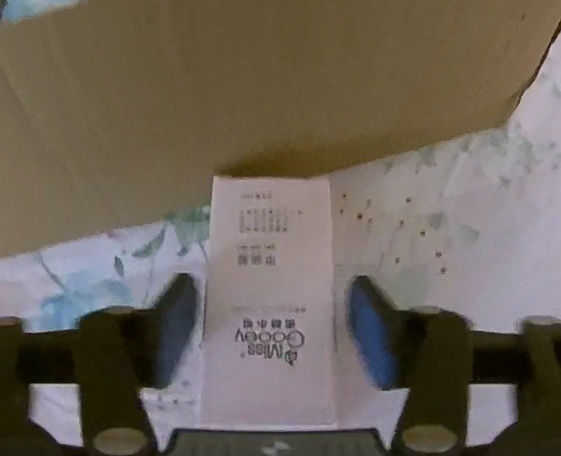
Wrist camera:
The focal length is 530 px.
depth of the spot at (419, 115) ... 7 inches
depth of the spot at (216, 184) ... 7 inches
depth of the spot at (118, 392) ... 3 inches
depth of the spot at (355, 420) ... 6 inches
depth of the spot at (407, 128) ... 7 inches
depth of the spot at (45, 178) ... 6 inches
